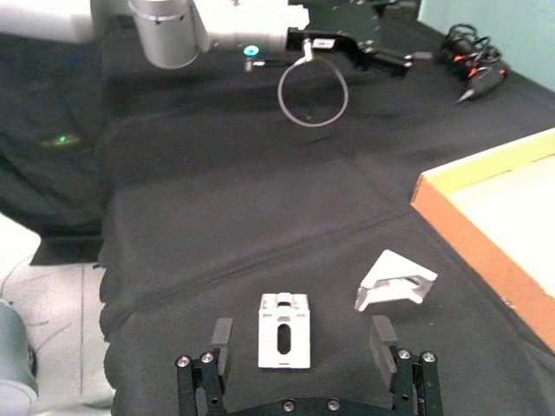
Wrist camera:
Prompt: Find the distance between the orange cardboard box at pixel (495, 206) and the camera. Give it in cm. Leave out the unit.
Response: 33.2

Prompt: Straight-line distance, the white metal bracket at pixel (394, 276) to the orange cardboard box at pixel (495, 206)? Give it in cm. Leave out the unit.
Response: 16.7

